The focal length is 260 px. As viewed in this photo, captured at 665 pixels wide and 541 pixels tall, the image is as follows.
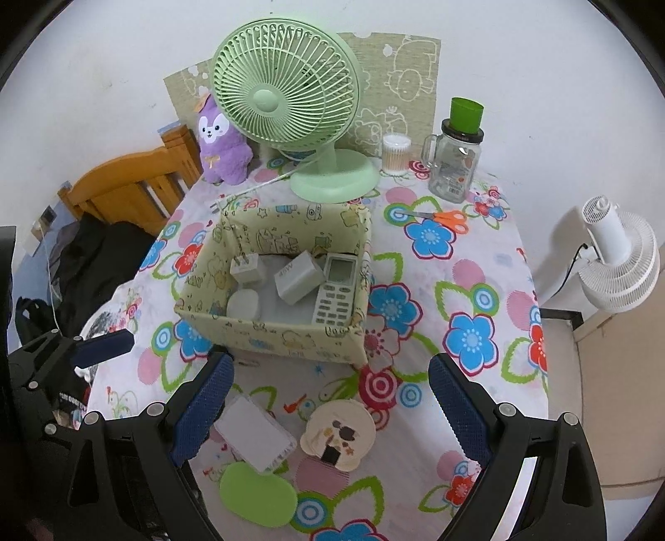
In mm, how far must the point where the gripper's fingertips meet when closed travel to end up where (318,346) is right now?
99

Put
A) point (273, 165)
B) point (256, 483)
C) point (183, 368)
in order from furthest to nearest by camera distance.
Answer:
point (273, 165) > point (183, 368) > point (256, 483)

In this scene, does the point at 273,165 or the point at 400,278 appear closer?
the point at 400,278

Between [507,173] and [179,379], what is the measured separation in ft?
2.48

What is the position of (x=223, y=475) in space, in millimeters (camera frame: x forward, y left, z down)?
(215, 123, 220)

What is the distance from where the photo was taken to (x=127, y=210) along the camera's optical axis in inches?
28.42

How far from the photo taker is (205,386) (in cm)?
8.3

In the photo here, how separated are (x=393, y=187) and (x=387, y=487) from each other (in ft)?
1.52

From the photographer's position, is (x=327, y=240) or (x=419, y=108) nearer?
(x=327, y=240)

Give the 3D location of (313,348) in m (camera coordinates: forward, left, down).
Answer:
(0.234, 0.016, 0.059)

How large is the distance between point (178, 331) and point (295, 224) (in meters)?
0.23

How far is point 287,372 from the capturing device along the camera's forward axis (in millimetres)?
287

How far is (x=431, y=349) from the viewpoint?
281 mm

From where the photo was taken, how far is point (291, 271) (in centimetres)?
31.1

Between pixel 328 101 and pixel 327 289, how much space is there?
0.746 feet

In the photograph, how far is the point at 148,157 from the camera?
51.0cm

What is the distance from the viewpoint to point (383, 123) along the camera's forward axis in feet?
1.45

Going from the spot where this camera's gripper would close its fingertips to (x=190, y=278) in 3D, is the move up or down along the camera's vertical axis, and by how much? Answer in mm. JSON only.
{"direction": "up", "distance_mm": 44}

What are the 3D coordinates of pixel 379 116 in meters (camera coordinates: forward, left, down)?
(0.429, -0.098, -0.338)

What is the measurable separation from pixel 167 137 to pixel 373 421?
704mm

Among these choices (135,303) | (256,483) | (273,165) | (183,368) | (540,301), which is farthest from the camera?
(540,301)

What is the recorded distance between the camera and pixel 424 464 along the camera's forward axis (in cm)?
21.2

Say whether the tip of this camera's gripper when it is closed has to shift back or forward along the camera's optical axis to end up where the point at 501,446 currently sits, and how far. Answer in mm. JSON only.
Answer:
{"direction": "back", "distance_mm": 80}

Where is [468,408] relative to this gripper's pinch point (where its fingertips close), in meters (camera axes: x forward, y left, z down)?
(-0.058, -0.046, 0.006)

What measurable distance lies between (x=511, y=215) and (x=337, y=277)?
36.2cm

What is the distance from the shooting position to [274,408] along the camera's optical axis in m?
0.26

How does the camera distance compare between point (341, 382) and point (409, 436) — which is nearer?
point (409, 436)
